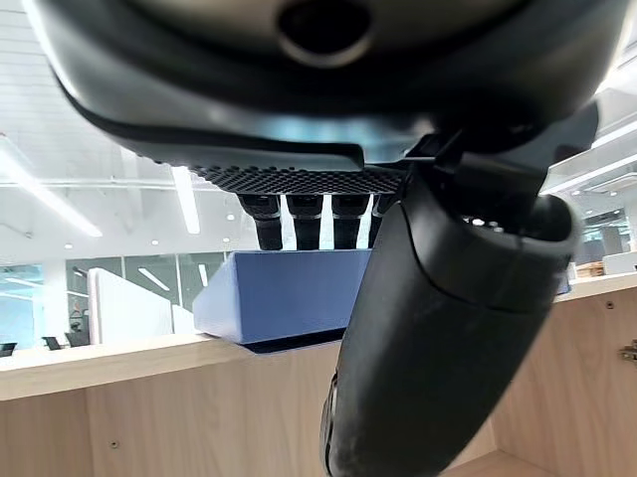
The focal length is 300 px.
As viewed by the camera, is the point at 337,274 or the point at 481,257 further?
the point at 337,274

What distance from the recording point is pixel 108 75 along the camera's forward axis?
0.160 feet

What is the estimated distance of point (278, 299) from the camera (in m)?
0.130

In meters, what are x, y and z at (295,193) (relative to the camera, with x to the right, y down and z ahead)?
(-0.012, -0.018, 0.098)

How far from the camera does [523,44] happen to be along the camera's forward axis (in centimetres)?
4.2

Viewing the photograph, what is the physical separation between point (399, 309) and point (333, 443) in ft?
0.176

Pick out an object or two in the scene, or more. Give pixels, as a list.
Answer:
- folder [285,291]

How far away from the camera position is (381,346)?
67mm

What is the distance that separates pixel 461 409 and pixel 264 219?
0.355 ft

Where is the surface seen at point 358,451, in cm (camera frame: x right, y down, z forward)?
(0.7, 5.3, 8.0)

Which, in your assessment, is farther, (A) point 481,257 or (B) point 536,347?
(B) point 536,347

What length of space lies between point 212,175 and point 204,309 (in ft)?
0.421

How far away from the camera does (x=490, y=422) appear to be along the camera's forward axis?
582 millimetres

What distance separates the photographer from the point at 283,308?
0.425 feet

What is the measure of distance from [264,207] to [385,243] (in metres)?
0.081

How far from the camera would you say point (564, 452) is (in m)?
0.463

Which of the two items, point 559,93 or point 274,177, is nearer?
point 559,93

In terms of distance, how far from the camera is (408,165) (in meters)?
0.069
